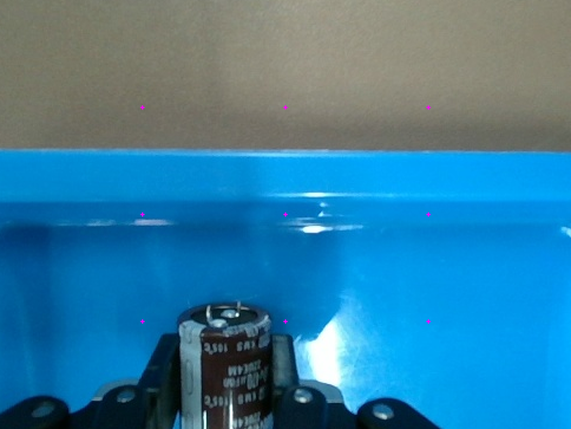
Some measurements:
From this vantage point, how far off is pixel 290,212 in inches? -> Roughly 5.8 inches from the viewpoint.
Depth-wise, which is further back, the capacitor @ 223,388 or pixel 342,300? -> Pixel 342,300, by depth.
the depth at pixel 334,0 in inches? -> It's 6.2 inches away.
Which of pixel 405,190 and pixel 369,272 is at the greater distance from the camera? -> Farther: pixel 369,272
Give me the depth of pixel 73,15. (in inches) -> 5.8 inches from the camera.
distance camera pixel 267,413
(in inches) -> It's roughly 5.6 inches from the lens.
